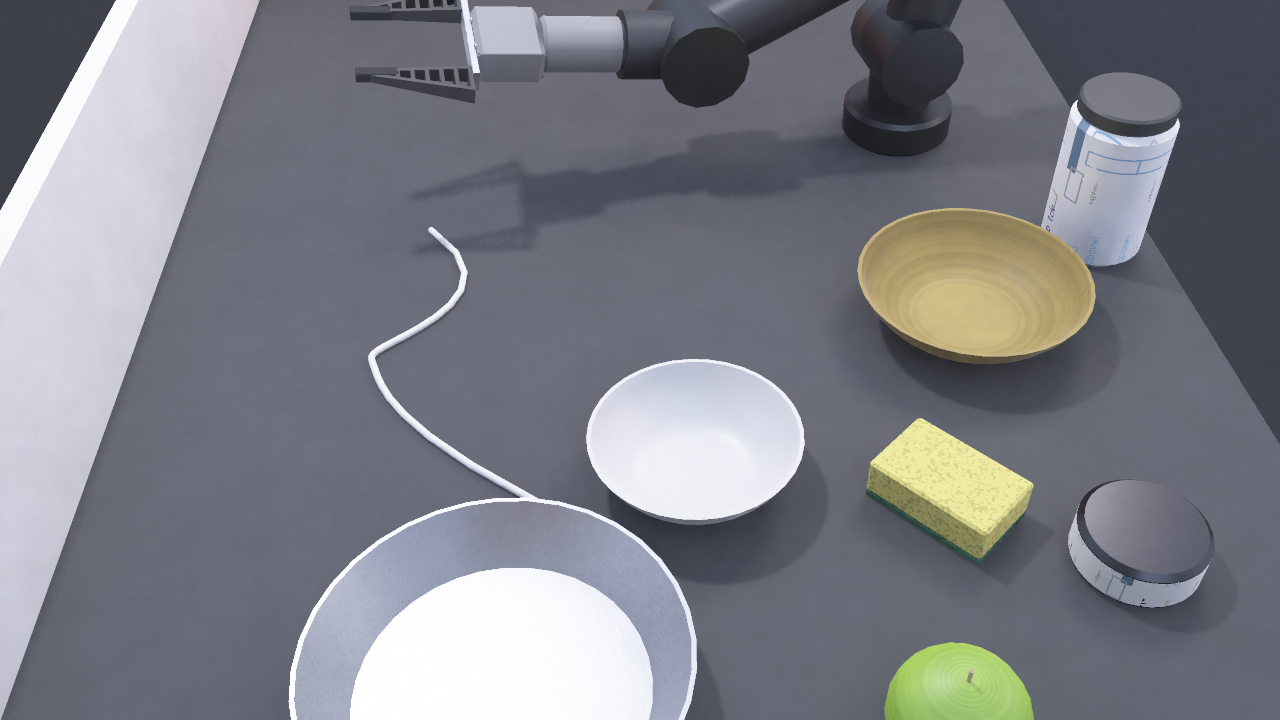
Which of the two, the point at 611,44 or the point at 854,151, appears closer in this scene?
the point at 611,44

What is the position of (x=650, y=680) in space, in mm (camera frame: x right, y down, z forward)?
(6, 198, 726)

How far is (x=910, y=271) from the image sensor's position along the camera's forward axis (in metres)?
0.99

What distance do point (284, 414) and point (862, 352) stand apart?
0.46 meters

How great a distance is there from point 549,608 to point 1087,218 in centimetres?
55.1

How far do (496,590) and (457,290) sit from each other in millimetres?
314

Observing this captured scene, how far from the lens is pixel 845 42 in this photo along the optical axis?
4.251 ft

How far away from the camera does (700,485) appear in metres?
0.84

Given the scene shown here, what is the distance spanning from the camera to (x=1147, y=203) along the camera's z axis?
37.83 inches

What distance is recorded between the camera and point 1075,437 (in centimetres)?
86.5

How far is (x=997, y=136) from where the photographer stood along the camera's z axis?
3.783 feet

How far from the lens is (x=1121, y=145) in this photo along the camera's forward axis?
0.92 m

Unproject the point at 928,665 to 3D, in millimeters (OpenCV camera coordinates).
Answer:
(160, 170, 653)

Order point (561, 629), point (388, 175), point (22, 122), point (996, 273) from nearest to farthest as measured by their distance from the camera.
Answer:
1. point (561, 629)
2. point (996, 273)
3. point (388, 175)
4. point (22, 122)

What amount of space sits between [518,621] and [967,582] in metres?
0.30

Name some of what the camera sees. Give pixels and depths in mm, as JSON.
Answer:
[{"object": "jar", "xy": [1112, 165], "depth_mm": 930}, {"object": "can", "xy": [1140, 543], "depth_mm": 751}]

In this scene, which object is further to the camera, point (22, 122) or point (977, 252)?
point (22, 122)

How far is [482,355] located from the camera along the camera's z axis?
3.114 ft
